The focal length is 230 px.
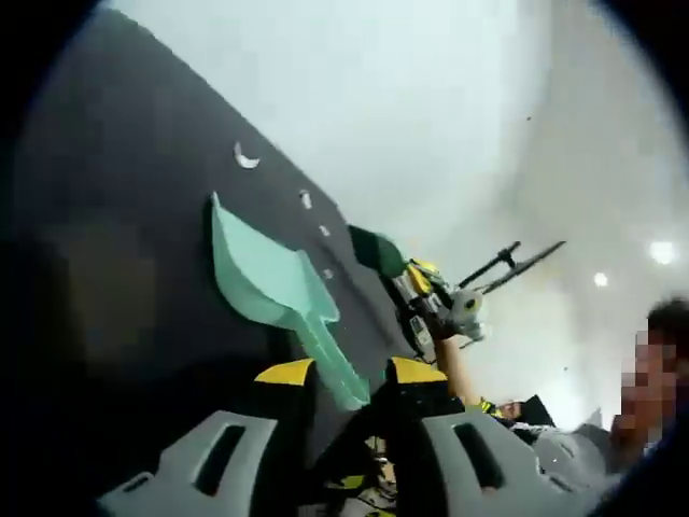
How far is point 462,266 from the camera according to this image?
2.238 m

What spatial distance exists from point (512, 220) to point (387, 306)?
2217mm

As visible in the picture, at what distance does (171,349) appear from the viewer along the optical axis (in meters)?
0.082

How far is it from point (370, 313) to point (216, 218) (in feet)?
1.283

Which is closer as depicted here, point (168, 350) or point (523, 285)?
point (168, 350)

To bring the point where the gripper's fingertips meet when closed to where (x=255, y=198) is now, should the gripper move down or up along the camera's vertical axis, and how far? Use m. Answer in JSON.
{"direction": "up", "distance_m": 0.134}

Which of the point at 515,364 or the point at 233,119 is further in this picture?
the point at 515,364

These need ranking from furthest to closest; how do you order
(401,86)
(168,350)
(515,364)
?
(515,364) > (401,86) > (168,350)

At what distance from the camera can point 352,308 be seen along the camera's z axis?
0.392 meters

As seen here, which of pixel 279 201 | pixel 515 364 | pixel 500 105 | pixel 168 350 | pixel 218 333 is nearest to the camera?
pixel 168 350

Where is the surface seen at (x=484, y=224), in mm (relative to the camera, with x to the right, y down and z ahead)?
(1520, -386, 2203)

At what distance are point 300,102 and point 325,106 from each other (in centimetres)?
8.4

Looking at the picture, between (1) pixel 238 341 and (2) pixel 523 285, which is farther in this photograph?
(2) pixel 523 285

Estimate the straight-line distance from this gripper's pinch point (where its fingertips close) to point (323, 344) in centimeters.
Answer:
1.2

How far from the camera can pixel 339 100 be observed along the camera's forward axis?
1.939 ft

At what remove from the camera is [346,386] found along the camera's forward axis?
0.110 m

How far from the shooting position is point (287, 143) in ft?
2.144

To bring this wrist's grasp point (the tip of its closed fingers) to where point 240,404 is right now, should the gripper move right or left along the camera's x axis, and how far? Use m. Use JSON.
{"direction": "left", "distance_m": 0.036}

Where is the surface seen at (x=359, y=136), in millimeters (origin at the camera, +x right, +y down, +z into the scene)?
(37, -451, 752)

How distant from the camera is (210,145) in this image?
0.236 m

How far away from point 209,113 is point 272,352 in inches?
15.33

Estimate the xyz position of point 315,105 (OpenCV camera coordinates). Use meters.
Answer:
(-0.100, -0.467, 0.573)

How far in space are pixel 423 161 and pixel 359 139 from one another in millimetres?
433

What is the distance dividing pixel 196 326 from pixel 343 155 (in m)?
0.830

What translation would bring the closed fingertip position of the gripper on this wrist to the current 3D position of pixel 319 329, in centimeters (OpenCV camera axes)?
(-1.5, -0.9, 0.5)

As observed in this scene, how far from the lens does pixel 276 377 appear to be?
3.36 inches

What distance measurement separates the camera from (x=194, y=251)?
13.6cm
